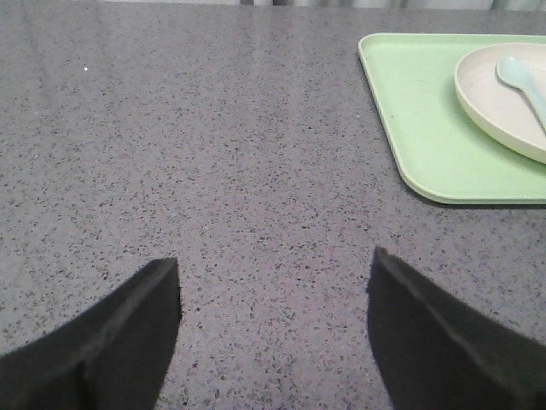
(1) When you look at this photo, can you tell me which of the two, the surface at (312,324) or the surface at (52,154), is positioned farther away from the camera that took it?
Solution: surface at (52,154)
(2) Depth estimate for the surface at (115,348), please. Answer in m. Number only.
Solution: 0.077
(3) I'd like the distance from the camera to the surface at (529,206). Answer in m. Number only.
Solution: 0.323
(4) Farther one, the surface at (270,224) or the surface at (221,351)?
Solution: surface at (270,224)
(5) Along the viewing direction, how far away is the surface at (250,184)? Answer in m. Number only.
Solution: 0.329
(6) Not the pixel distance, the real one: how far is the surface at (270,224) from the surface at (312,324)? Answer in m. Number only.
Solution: 0.080
